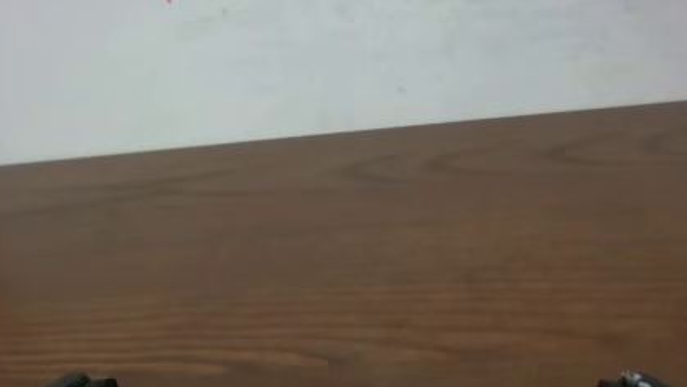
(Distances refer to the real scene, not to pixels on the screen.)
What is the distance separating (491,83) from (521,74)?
3.3 centimetres

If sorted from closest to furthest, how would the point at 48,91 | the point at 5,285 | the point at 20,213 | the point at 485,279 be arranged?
the point at 485,279
the point at 5,285
the point at 20,213
the point at 48,91

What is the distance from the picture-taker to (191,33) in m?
0.573

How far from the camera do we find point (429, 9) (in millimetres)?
554

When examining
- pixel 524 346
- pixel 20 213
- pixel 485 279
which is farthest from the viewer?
pixel 20 213

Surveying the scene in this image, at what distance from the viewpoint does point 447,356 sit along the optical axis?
1.027 feet

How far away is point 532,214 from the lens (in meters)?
0.431

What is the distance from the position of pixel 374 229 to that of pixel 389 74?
0.217 m

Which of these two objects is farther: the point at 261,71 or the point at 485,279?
the point at 261,71

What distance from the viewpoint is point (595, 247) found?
1.262ft

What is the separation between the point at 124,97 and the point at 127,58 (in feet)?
0.152

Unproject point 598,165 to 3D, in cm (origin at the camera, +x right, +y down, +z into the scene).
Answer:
(23.6, -2.6, 48.7)

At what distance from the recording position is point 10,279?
0.442 m

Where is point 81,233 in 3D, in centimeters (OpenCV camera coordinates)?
(-23.9, 3.7, 49.3)

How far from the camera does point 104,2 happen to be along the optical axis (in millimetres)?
560

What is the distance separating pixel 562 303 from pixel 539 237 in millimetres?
74

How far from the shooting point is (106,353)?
1.154ft

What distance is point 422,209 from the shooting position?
1.502ft

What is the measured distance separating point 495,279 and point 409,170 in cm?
18.1

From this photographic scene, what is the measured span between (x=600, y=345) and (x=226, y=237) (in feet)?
0.970

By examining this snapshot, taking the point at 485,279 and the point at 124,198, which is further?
the point at 124,198

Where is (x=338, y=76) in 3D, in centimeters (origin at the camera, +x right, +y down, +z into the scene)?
(-0.5, -12.7, 59.0)

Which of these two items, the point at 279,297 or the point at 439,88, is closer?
the point at 279,297
